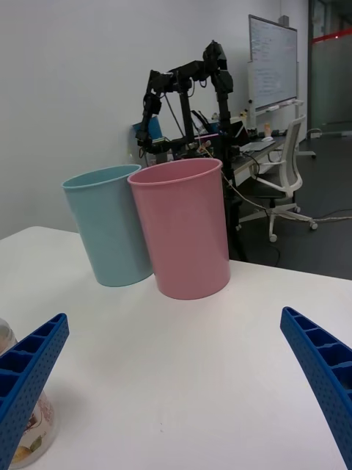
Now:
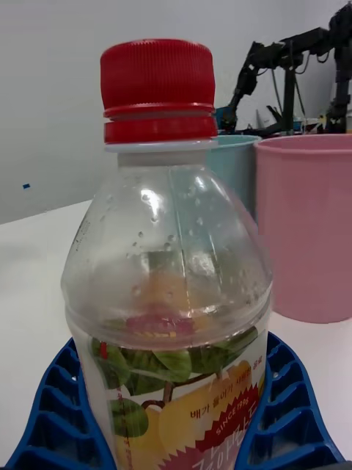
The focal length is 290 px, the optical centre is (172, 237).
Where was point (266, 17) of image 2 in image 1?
[175, 32]
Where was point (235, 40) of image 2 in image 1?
[149, 56]
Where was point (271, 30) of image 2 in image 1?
[183, 43]
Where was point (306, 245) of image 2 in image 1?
[171, 246]
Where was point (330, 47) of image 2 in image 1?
[207, 75]
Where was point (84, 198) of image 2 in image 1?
[27, 224]
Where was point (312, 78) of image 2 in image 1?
hidden
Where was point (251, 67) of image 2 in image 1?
[153, 92]
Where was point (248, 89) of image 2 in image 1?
[155, 109]
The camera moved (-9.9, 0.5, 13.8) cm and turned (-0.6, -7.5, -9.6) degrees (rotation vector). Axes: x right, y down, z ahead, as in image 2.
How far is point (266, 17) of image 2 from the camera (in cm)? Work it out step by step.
Match in image 1: (175, 32)
Lens distortion: too large to triangulate
Estimated depth ≈ 217.9 cm
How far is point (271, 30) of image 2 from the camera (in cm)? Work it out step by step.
Match in image 1: (183, 43)
Lens distortion: too large to triangulate
Estimated depth ≈ 226.3 cm
